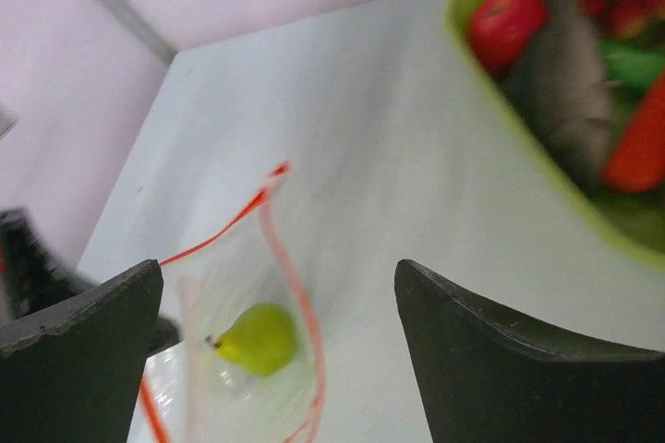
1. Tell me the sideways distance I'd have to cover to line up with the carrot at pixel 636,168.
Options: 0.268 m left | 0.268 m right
0.268 m right
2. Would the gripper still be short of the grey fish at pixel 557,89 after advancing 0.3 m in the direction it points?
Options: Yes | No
No
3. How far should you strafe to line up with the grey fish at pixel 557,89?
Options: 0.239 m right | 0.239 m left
0.239 m right
